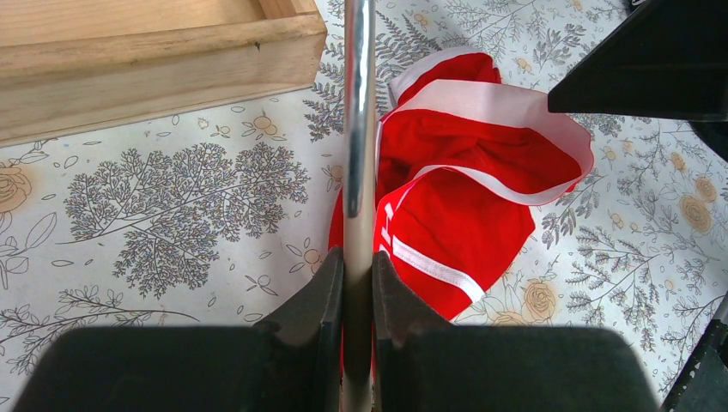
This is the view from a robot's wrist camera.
Comparing how far pixel x=63, y=118 and pixel x=603, y=313 are from the camera, the farther is pixel x=603, y=313.
The camera depth at pixel x=303, y=112 is 0.259 meters.
Depth-wise, of pixel x=600, y=77 and pixel x=523, y=196, the nearer is pixel x=600, y=77.
Comparing pixel x=682, y=390 and pixel x=382, y=134, the more distant object is pixel x=682, y=390.
